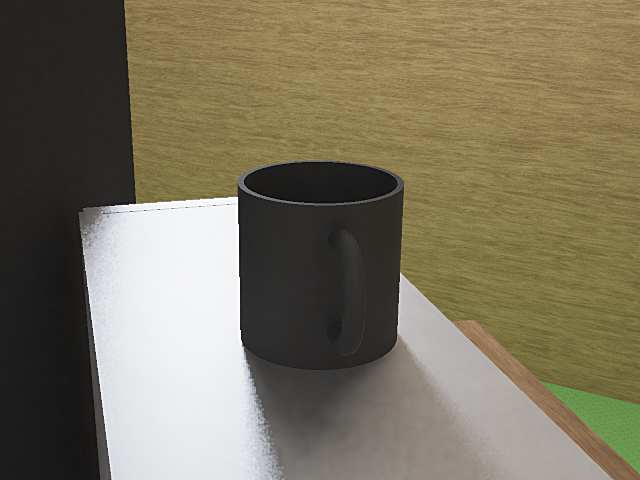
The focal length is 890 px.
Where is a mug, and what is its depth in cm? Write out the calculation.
Location: (308, 266)
Edges: (239, 265), (400, 265)
Span in the image = 400 − 239 = 161 px
Actual span ≈ 7.8 cm
Distance from the camera = focal length × actual span / span in the image = 890 × 7.8 / 161 = 43.1 cm
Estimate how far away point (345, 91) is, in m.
3.043
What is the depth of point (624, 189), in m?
2.694
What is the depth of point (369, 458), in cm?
35.1
